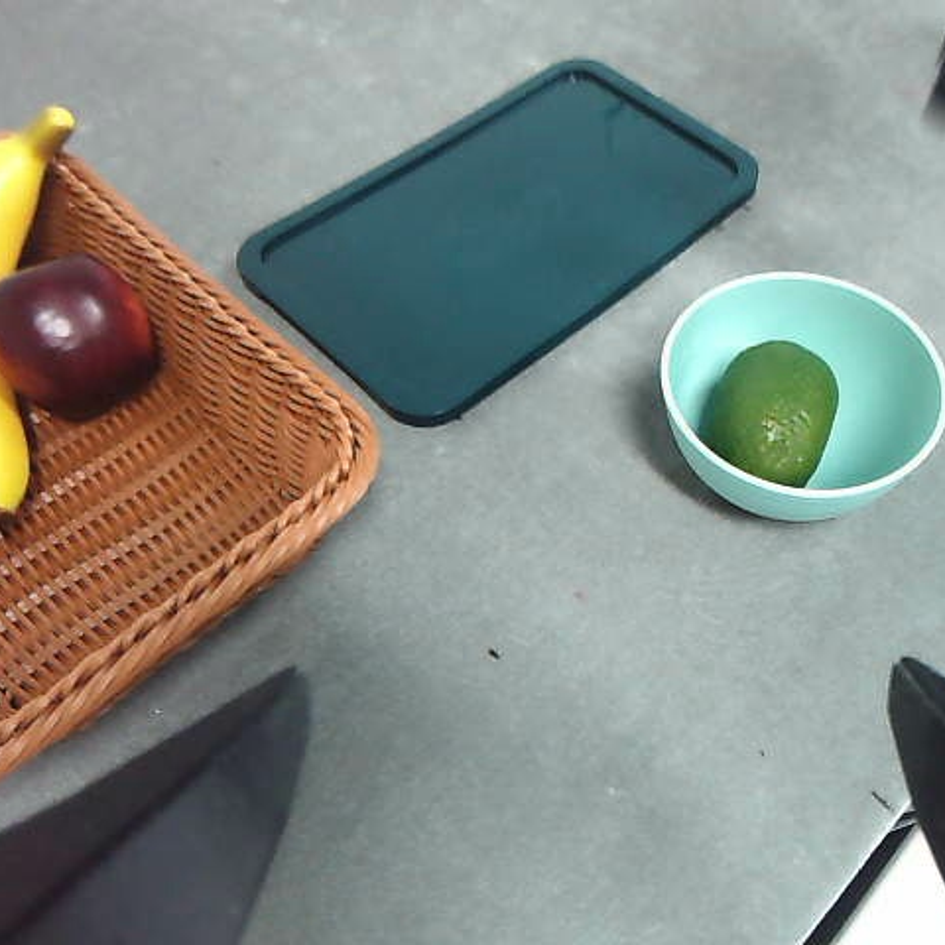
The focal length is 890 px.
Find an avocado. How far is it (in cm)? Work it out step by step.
Position in the image: (770, 412)
Edge pixels: (720, 382), (827, 436)
Apparent span = √((827 - 720)² + (436 - 382)²) = 120 px
Physical span ≈ 5.2 cm
Distance = focal length × physical span / apparent span = 890 × 5.2 / 120 = 38.6 cm
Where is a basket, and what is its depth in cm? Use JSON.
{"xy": [146, 512], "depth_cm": 38.5}
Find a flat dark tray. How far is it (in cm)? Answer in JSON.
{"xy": [499, 233], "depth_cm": 49.3}
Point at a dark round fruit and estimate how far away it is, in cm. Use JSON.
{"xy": [65, 333], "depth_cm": 36.8}
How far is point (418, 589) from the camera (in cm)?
37.8
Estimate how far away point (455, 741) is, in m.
0.344
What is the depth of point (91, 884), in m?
0.079
